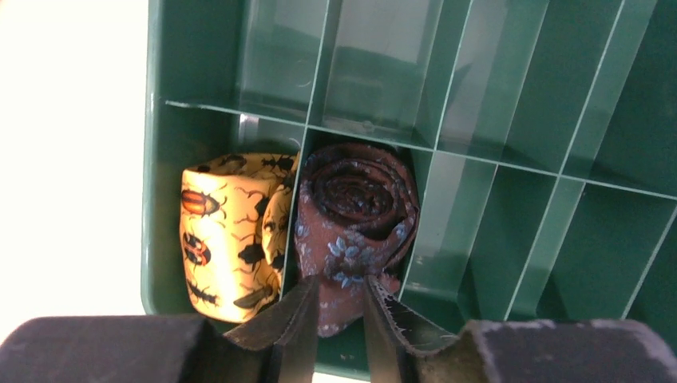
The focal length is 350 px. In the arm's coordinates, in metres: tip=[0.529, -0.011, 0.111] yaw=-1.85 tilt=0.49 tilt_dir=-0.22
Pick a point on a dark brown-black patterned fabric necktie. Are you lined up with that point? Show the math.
Dark brown-black patterned fabric necktie: pixel (358, 197)
Going straight down, the gripper lands at: (339, 268)
Error right in the image ≈ 0.008 m
Error up in the image ≈ 0.028 m
Image right, in the arm's axes = (cos(yaw), sin(yaw)) = (cos(-1.85), sin(-1.85)) = (-0.276, -0.961)
Image up, in the arm's axes = (-sin(yaw), cos(yaw)) = (0.961, -0.276)
Move = error right * image right + error up * image up = 0.008 * (-0.276, -0.961) + 0.028 * (0.961, -0.276) = (0.025, -0.015) m
Target = tip + move = (0.529, -0.011) + (0.025, -0.015) = (0.554, -0.026) m
Length of the move = sqrt(0.025^2 + (-0.015)^2) = 0.029 m
Lined up (within 0.02 m)? 0.029 >= 0.02, so no
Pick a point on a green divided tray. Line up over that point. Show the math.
Green divided tray: pixel (516, 91)
Going straight down, the gripper lands at: (339, 268)
Error right in the image ≈ 0.106 m
Error up in the image ≈ 0.083 m
Image right, in the arm's axes = (cos(yaw), sin(yaw)) = (cos(-1.85), sin(-1.85)) = (-0.276, -0.961)
Image up, in the arm's axes = (-sin(yaw), cos(yaw)) = (0.961, -0.276)
Move = error right * image right + error up * image up = 0.106 * (-0.276, -0.961) + 0.083 * (0.961, -0.276) = (0.051, -0.125) m
Target = tip + move = (0.529, -0.011) + (0.051, -0.125) = (0.580, -0.136) m
Length of the move = sqrt(0.051^2 + (-0.125)^2) = 0.135 m
Lined up before moving (within 0.02 m)? 0.135 >= 0.02, so no
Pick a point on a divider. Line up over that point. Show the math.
Divider: pixel (619, 221)
Going straight down, the gripper lands at: (339, 268)
Error right in the image ≈ 0.156 m
Error up in the image ≈ 0.010 m
Image right, in the arm's axes = (cos(yaw), sin(yaw)) = (cos(-1.85), sin(-1.85)) = (-0.276, -0.961)
Image up, in the arm's axes = (-sin(yaw), cos(yaw)) = (0.961, -0.276)
Move = error right * image right + error up * image up = 0.156 * (-0.276, -0.961) + 0.010 * (0.961, -0.276) = (-0.033, -0.153) m
Target = tip + move = (0.529, -0.011) + (-0.033, -0.153) = (0.496, -0.164) m
Length of the move = sqrt((-0.033)^2 + (-0.153)^2) = 0.157 m
Lined up before moving (within 0.02 m)? 0.157 >= 0.02, so no
